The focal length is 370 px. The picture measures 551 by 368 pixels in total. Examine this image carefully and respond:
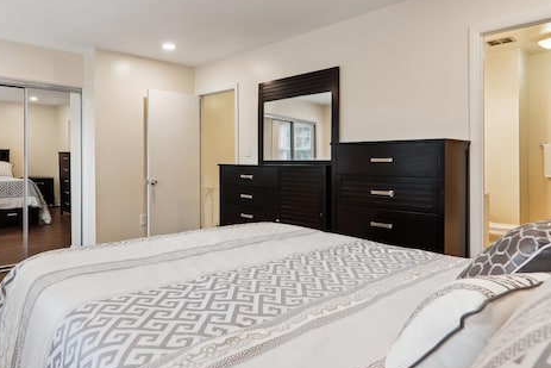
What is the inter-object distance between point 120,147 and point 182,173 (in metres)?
0.86

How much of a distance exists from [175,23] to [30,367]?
3025mm

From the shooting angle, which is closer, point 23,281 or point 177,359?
point 177,359

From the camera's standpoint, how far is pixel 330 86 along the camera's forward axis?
3547 millimetres

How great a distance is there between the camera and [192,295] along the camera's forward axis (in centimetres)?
119

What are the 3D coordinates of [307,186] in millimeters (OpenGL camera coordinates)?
(273, -14, -3358)

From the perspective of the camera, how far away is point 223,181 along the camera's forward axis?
4.10 meters

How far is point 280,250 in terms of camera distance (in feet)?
6.06

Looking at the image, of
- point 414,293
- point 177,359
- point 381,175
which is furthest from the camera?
point 381,175

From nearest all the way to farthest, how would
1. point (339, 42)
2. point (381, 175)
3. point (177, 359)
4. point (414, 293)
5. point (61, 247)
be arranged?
1. point (177, 359)
2. point (414, 293)
3. point (381, 175)
4. point (339, 42)
5. point (61, 247)

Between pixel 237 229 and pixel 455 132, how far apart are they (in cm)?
177

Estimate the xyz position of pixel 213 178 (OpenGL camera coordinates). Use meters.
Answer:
(-0.93, 0.09, -5.43)

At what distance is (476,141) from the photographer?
109 inches

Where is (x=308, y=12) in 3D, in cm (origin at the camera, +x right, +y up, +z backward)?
(28, 149, -320)

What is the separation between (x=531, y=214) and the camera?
4821 millimetres

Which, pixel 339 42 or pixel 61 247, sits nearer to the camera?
pixel 339 42

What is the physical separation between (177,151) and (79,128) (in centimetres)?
122

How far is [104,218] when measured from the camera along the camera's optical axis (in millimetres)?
4142

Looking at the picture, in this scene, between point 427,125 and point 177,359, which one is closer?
point 177,359

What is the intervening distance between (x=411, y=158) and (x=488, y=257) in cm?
160

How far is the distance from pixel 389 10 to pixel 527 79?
2569 mm

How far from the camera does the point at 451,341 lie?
690mm

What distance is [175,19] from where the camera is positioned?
3230 millimetres
